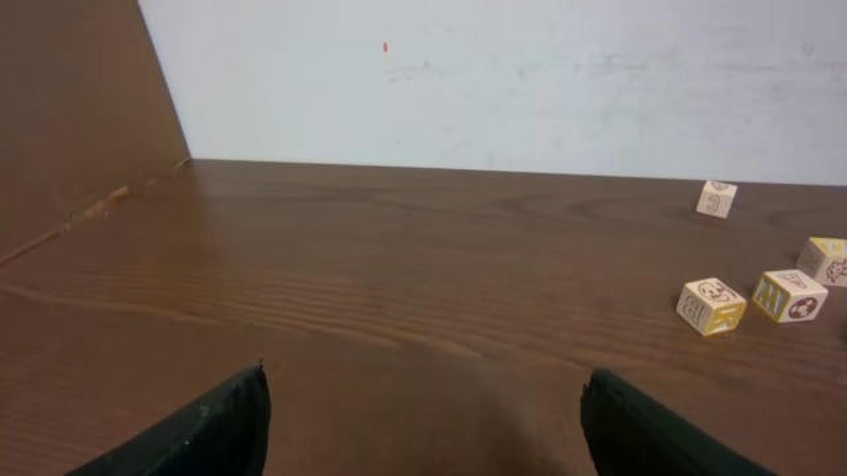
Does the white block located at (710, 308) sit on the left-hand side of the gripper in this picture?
No.
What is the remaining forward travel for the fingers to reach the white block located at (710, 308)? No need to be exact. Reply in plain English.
Roughly 19 centimetres.
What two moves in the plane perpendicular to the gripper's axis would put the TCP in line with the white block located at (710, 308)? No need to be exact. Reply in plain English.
The gripper should go 21 centimetres to the right and 11 centimetres down.
